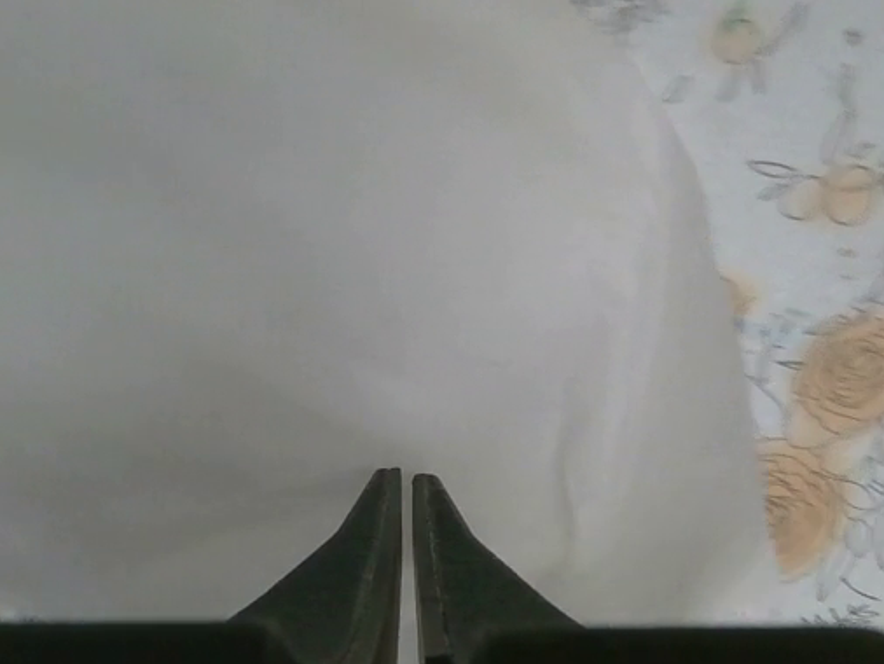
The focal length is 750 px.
Query: is the paper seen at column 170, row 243 on the gripper's right side
Result: Nope
Query: With 30 millimeters more along my pointing direction, would I still be short of the paper?
Result: Yep
